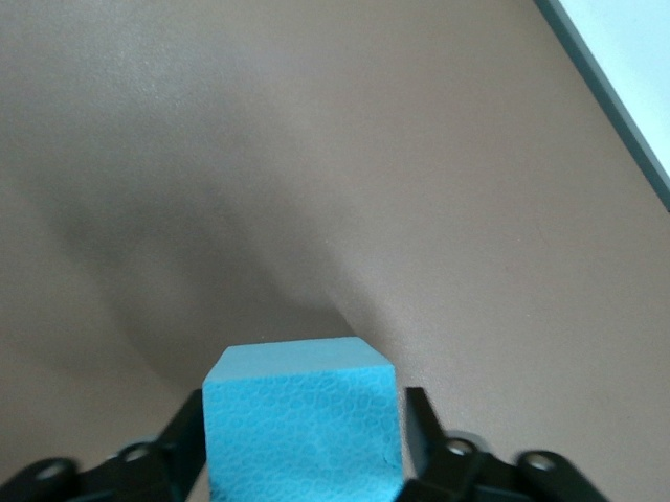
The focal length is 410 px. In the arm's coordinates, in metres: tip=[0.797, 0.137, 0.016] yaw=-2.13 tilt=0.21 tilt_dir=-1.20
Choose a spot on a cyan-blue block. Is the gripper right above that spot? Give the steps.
Cyan-blue block: pixel (302, 424)
Spot straight below the gripper: (310, 399)
Gap right in the picture ~ -0.005 m
Gap up in the picture ~ 0.006 m, ignoring height (the point only appears below the landing spot because of the viewpoint)
Picture right, in the arm's axes = (cos(yaw), sin(yaw)) = (cos(-2.13), sin(-2.13)) = (-0.531, -0.848)
Picture up, in the arm's axes = (-sin(yaw), cos(yaw)) = (0.848, -0.531)
Move = gap right * picture right + gap up * picture up = -0.005 * (-0.531, -0.848) + 0.006 * (0.848, -0.531) = (0.008, 0.001) m
Target = tip + move = (0.797, 0.137) + (0.008, 0.001) = (0.805, 0.138) m
Length of the move = sqrt(0.008**2 + 0.001**2) = 0.008 m
Lined up (within 0.02 m)? 0.008 < 0.02, so yes
